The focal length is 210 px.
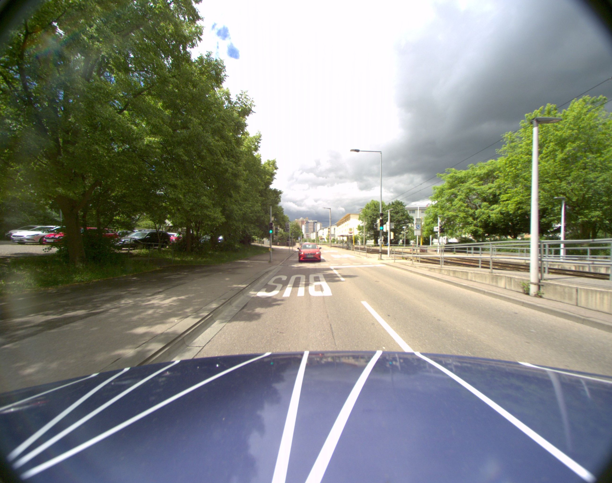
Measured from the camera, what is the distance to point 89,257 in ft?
31.2

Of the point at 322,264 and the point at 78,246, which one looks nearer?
the point at 78,246

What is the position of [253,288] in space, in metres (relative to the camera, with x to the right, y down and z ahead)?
(-1.87, 1.57, 7.53)

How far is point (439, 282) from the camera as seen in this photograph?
26.3ft

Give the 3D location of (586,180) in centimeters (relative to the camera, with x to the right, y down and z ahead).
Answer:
(1734, -393, 1335)

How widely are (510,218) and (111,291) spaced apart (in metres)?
31.5

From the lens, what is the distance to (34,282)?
6.87 meters

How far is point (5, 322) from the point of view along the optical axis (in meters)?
4.13

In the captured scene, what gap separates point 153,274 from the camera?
10095 millimetres

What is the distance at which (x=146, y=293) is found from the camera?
640 cm

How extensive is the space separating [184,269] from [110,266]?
9.92 ft

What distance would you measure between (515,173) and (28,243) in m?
39.0

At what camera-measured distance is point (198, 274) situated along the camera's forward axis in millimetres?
10062

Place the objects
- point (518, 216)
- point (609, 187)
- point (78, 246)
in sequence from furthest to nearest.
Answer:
1. point (518, 216)
2. point (609, 187)
3. point (78, 246)

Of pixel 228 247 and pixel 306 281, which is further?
pixel 228 247

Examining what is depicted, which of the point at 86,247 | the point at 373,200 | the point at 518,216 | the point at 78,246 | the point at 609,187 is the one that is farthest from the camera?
the point at 373,200

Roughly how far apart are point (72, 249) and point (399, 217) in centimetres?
5204

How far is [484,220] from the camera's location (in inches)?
855

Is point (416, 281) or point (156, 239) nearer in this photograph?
point (416, 281)

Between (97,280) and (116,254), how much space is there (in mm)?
2504

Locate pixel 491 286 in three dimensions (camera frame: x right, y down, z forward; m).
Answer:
(5.26, 1.23, 6.14)

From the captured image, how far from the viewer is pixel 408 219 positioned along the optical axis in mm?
52919

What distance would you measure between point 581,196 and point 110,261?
27.7 metres
